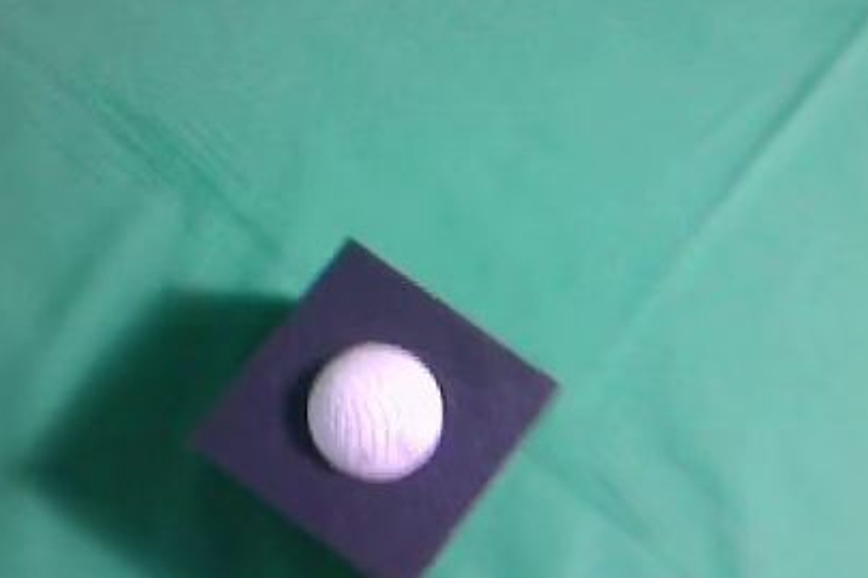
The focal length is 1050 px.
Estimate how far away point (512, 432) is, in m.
0.325
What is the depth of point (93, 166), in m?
0.422
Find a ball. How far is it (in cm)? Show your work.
Position in the image: (372, 409)
Edge pixels: (375, 344), (375, 482)
Apparent size = 482 - 344 = 138 px
Actual size ≈ 4.1 cm
Distance = focal length * actual size / apparent size = 1050 * 4.1 / 138 = 31.2 cm
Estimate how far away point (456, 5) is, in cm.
44.0
